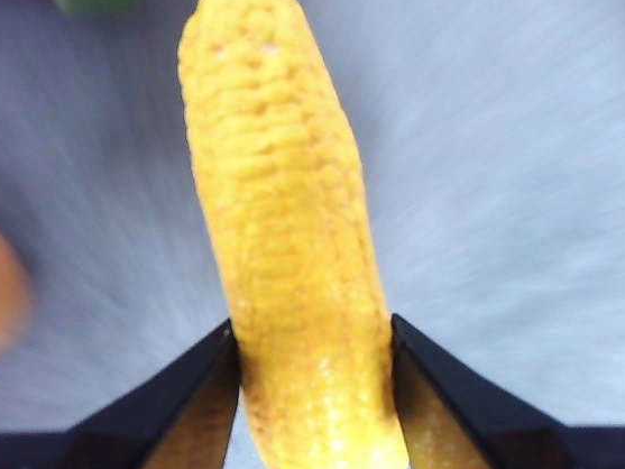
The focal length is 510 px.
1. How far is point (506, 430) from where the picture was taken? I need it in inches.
About 3.4 inches
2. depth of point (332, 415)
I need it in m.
About 0.114 metres
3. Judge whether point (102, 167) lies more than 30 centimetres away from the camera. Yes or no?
No
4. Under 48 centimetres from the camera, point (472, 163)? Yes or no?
Yes
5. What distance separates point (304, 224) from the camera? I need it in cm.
About 11.1 centimetres
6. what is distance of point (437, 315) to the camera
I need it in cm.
About 22.1 centimetres
